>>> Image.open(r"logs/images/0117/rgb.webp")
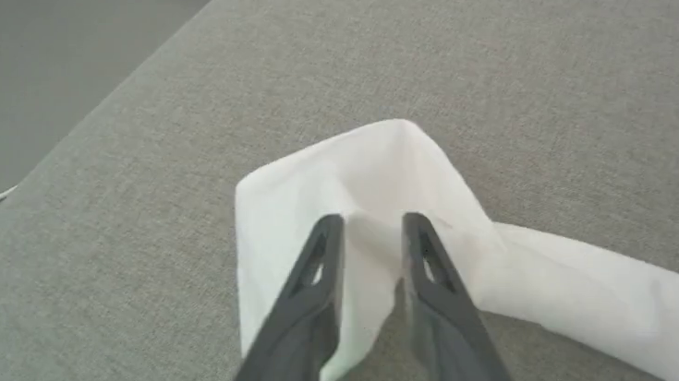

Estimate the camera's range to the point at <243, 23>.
29.1 centimetres.
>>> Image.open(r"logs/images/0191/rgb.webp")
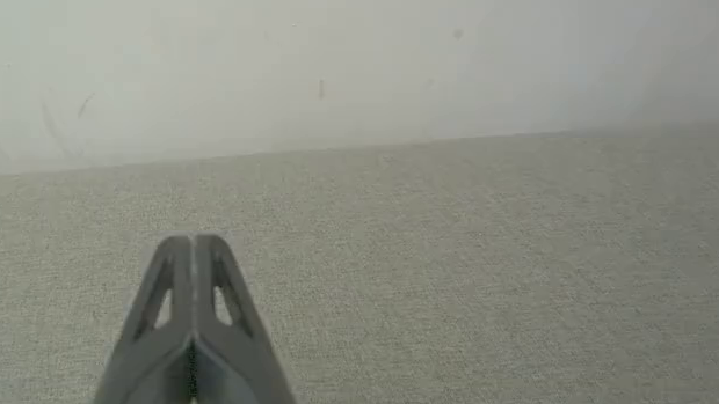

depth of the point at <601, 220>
38.4 centimetres.
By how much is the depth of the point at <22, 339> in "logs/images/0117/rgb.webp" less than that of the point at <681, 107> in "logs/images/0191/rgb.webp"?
50.6 centimetres.
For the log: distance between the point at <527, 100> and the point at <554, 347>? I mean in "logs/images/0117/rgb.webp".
13.5 centimetres.
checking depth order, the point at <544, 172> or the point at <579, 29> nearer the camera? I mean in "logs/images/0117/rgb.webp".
The point at <544, 172>.
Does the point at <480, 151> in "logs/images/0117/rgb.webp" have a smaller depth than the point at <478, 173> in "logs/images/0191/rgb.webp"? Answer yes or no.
Yes.
